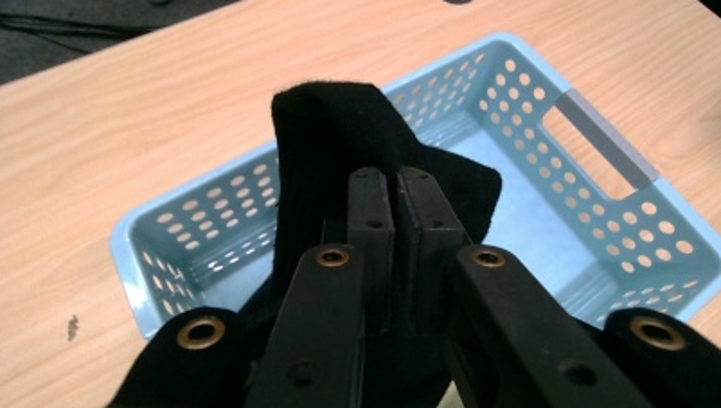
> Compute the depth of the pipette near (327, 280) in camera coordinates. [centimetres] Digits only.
No pipette visible.
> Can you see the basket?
Yes.
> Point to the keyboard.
Not visible.
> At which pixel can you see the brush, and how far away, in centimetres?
No brush visible.
